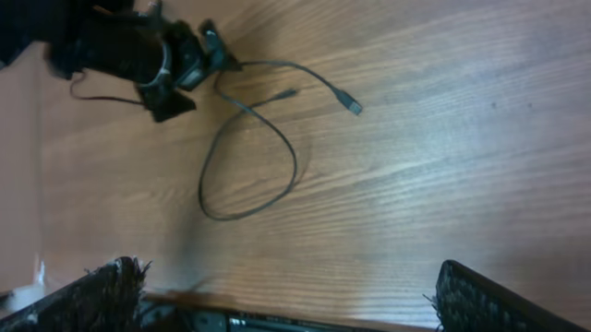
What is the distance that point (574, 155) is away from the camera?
0.288 meters

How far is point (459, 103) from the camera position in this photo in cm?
33.7

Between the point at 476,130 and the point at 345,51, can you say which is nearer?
the point at 476,130

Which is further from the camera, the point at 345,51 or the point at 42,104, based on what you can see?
the point at 42,104

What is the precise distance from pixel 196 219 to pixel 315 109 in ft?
0.948

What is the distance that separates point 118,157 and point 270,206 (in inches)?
15.76

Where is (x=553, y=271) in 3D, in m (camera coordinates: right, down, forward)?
(0.257, 0.106, 0.293)

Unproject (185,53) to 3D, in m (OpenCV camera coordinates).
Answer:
(-0.126, -0.129, 0.348)

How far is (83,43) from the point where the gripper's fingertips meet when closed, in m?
0.283

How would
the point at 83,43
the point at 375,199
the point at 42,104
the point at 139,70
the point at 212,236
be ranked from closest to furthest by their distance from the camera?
1. the point at 83,43
2. the point at 139,70
3. the point at 375,199
4. the point at 212,236
5. the point at 42,104

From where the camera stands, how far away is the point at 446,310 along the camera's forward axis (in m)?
0.091

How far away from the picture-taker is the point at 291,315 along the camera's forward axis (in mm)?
434

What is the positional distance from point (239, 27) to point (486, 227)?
1.487ft

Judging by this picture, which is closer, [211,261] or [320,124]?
[320,124]

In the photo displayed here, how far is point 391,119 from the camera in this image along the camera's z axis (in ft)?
1.221

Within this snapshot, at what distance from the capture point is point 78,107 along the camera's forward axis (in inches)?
28.92

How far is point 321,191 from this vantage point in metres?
0.416

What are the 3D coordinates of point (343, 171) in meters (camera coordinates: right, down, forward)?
(0.068, 0.010, 0.401)

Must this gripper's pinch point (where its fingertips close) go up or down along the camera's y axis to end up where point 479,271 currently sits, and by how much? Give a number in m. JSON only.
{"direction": "down", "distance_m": 0.082}

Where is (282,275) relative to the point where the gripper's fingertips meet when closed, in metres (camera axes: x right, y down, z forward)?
(-0.016, 0.129, 0.348)

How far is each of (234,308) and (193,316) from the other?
72mm

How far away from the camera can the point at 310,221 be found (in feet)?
1.386

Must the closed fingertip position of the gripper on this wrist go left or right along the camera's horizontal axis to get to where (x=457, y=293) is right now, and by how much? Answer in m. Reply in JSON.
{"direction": "right", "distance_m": 0.047}

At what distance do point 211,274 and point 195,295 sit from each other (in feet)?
0.194

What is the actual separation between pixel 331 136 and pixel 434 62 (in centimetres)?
15.4

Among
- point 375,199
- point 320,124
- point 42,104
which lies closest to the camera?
point 375,199

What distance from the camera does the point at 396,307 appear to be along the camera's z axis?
0.364 metres
